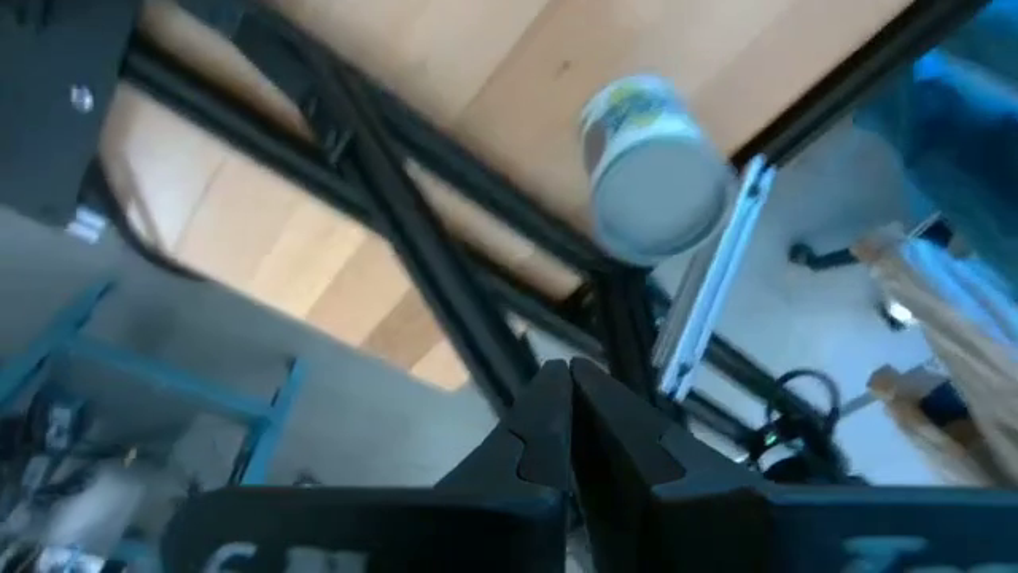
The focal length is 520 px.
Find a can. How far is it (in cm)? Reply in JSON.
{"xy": [659, 172], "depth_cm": 23.2}
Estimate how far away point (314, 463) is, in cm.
181.6
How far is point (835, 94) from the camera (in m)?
0.287
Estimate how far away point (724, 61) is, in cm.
27.8
